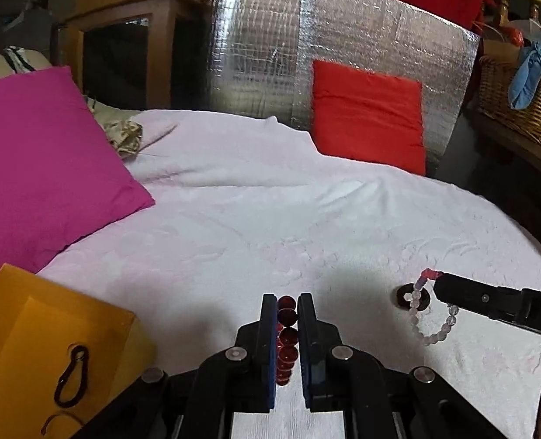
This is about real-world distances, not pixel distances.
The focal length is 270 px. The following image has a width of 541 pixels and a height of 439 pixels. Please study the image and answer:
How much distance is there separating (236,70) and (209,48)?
13.6 centimetres

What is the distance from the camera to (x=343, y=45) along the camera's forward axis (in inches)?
30.18

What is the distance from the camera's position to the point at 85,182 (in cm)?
32.6

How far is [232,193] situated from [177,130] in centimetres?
19.9

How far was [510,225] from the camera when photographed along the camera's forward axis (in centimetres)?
52.4

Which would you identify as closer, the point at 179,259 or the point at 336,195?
the point at 179,259

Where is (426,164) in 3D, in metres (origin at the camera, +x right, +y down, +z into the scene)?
(0.658, -0.241, 0.984)

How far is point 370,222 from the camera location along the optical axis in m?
0.431

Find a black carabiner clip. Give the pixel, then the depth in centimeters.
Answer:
(72,376), 16.3 centimeters

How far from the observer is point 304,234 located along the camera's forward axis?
38.6cm

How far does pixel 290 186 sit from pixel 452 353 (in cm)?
39.8

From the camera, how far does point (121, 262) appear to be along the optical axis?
0.993 ft

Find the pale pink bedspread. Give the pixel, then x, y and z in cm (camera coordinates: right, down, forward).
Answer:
(283,217), at (2.1, -0.3, 42.3)

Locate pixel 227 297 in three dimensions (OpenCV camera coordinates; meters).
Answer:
(-0.047, 0.084, 0.279)

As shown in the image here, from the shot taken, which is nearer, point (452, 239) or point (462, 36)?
point (452, 239)

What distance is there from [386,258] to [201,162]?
37.9 centimetres

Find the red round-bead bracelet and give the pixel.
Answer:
(286, 337)

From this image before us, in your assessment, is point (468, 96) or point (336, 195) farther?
point (468, 96)

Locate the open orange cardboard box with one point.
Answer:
(43, 352)

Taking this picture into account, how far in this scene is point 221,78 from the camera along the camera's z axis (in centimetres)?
88.0

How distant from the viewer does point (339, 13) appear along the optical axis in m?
0.697
